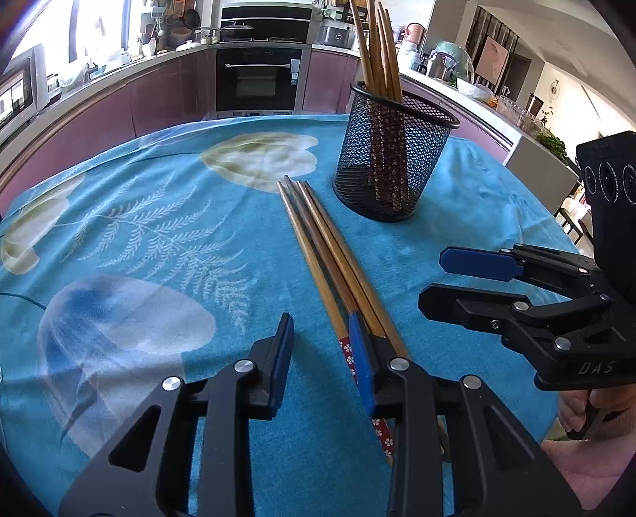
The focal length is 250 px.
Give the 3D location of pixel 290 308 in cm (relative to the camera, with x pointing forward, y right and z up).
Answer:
(13.8, -1.7, -2.9)

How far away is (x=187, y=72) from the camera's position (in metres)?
1.176

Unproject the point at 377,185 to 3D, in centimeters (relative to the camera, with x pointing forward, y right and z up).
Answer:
(18.0, 4.4, 5.5)

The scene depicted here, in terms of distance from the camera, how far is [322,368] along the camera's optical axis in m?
0.119

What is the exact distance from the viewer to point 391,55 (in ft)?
0.503

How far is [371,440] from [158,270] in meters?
0.161

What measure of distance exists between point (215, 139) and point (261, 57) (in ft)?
6.938

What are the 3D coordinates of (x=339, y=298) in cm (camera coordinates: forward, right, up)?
(14.6, 1.2, -2.5)

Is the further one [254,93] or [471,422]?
[254,93]

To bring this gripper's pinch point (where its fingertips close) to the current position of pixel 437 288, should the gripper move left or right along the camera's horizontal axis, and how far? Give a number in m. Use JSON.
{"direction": "right", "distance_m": 0.055}

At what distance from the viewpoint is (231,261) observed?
151 mm

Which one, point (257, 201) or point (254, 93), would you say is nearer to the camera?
point (257, 201)

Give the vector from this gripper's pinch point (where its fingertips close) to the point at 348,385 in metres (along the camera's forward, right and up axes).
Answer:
(-0.016, 0.015, -0.032)

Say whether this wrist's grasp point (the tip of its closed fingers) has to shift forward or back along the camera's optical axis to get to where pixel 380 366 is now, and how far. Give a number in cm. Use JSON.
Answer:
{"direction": "back", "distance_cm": 5.2}

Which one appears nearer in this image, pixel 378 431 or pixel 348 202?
pixel 378 431

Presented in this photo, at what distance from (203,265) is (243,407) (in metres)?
0.107

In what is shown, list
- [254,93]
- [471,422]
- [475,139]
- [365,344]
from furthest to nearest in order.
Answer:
[254,93] > [475,139] > [365,344] > [471,422]

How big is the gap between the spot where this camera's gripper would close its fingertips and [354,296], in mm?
28

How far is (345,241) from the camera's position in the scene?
0.177m

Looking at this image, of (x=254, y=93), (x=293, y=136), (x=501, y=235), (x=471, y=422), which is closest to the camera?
(x=471, y=422)

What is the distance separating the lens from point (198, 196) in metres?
0.183

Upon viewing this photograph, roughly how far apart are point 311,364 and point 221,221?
119 millimetres

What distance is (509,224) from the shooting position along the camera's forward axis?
0.799 feet

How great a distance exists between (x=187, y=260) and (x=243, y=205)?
0.065 m

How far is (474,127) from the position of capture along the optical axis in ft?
2.049

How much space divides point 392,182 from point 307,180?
81 mm

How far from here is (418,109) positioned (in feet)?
0.604
